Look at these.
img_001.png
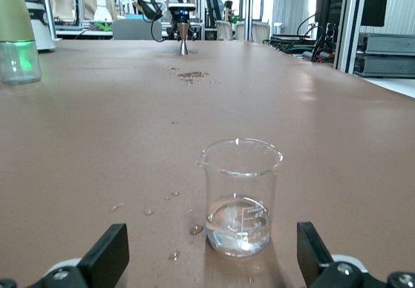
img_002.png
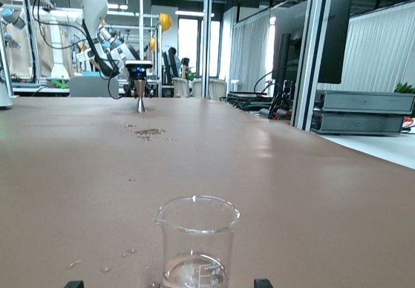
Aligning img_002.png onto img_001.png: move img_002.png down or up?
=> up
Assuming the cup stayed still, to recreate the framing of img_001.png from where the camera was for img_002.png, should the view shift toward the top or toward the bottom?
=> toward the bottom
